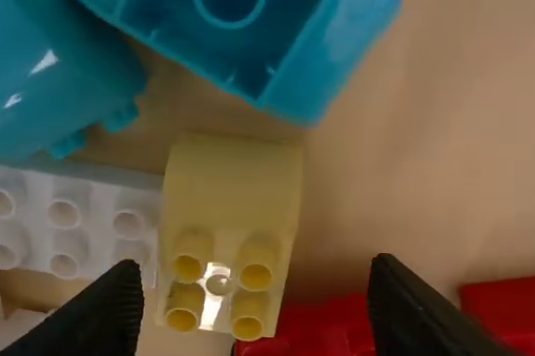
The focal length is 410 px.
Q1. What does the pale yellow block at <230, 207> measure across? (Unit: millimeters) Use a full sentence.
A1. The real-world width of the pale yellow block at <230, 207> is close to 30 mm.

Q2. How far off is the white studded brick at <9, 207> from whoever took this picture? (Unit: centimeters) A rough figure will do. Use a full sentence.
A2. The white studded brick at <9, 207> has a depth from the camera of 10 cm.

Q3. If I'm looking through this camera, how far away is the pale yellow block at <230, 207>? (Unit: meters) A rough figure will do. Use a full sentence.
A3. Looking through the camera, the pale yellow block at <230, 207> is about 0.09 m away.

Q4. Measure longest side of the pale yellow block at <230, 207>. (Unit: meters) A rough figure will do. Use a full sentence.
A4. The actual length of the pale yellow block at <230, 207> is close to 0.05 m.

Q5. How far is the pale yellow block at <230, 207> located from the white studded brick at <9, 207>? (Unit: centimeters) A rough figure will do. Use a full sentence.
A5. Going straight from the pale yellow block at <230, 207> to the white studded brick at <9, 207> covers 6 cm.

